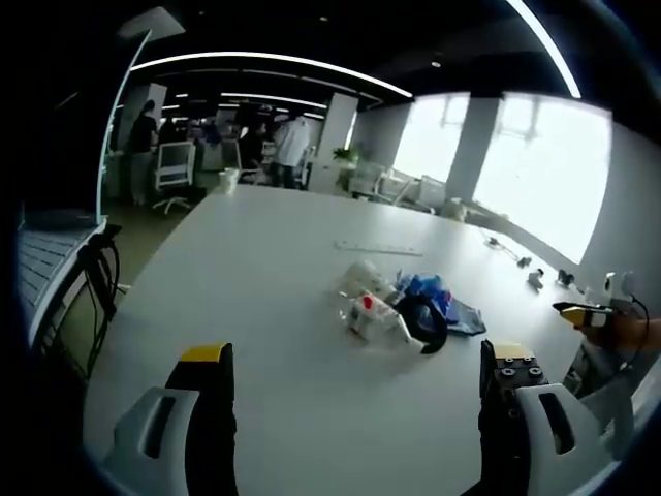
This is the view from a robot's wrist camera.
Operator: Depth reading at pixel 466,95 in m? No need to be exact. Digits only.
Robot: 2.5
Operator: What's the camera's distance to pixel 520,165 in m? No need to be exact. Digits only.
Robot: 1.9
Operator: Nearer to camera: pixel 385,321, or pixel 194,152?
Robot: pixel 385,321
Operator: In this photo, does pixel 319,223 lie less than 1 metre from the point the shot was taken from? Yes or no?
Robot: Yes
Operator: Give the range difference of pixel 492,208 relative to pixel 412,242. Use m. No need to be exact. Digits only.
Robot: 1.6
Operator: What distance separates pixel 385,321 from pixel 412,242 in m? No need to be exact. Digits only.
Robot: 0.5
